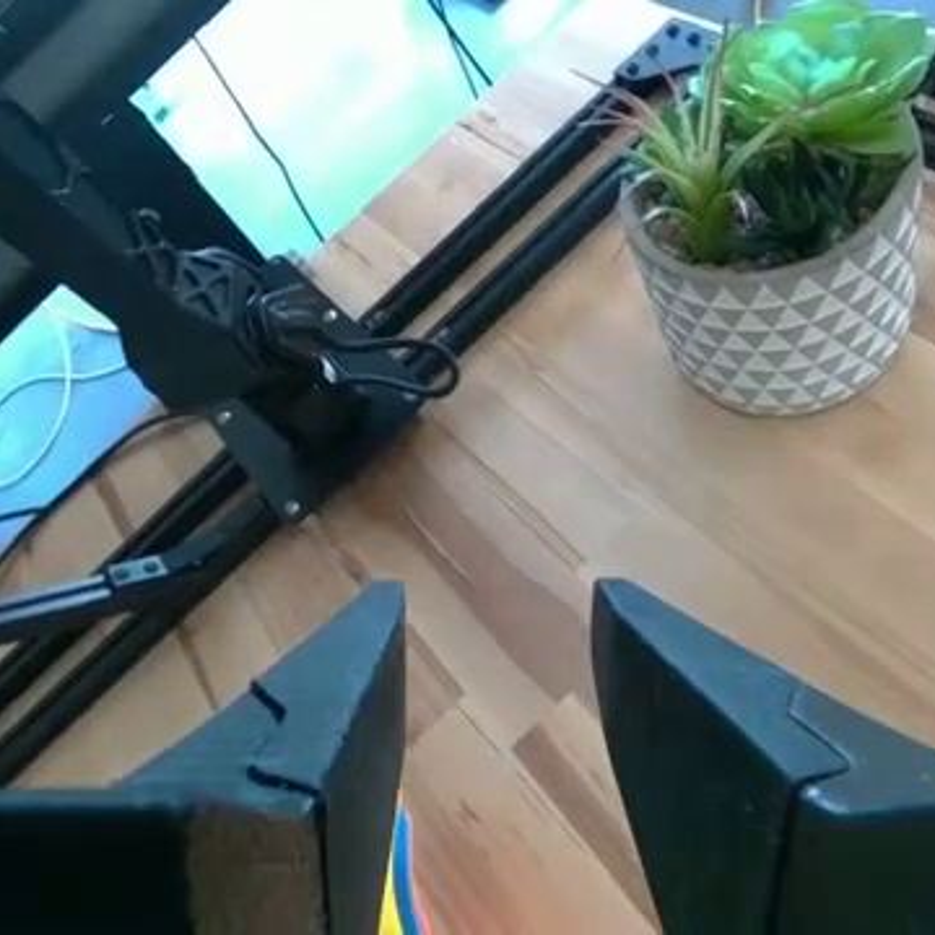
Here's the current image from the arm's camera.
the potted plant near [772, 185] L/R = right
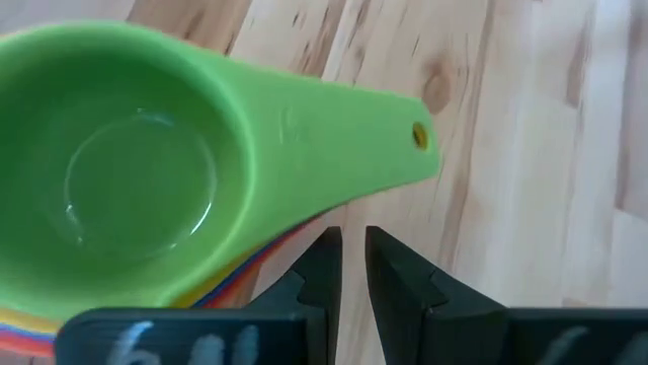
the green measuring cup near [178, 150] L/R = left
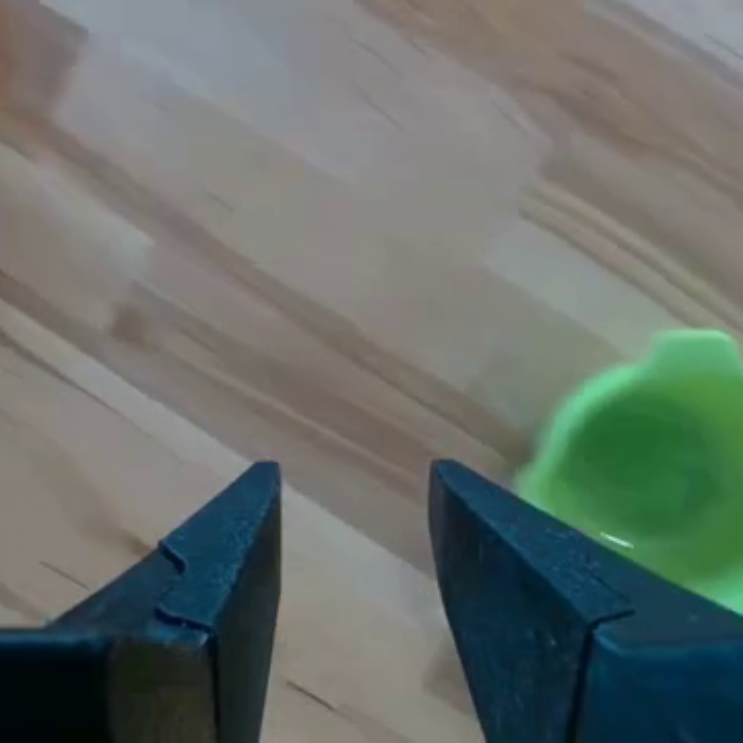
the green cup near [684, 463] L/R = right
